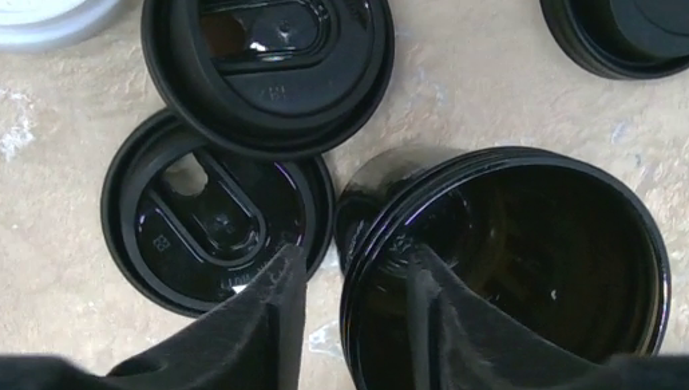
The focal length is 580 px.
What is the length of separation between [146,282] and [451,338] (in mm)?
154

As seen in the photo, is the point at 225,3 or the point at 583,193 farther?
the point at 225,3

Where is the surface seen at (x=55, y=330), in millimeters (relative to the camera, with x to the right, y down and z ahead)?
(-114, 54, 232)

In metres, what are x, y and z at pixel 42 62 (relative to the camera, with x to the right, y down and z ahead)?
(-0.108, -0.047, 0.210)

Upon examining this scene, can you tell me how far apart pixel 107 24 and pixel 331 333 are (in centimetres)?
15.1

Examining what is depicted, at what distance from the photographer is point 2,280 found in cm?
22.4

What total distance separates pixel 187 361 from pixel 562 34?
0.210m

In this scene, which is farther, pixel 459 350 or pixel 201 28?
pixel 201 28

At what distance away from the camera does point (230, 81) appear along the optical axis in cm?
18.7

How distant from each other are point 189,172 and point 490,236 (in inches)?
4.33

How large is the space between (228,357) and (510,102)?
0.197 m

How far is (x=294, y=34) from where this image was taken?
0.640ft

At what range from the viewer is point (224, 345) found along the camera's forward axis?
8.4 cm

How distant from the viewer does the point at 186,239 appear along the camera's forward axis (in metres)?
0.215

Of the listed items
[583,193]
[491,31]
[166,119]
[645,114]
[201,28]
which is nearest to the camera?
[583,193]

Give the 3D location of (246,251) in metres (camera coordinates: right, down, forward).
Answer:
(-0.037, 0.021, 0.221)

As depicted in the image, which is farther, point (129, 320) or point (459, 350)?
point (129, 320)

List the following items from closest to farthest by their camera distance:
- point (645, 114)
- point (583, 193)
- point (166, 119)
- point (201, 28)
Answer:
point (583, 193) < point (201, 28) < point (166, 119) < point (645, 114)

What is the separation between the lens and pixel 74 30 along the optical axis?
19.3 cm

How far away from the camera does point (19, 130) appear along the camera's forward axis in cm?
21.3

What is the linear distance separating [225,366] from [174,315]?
0.580 feet

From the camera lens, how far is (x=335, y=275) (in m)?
0.249

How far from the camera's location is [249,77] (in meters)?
0.189
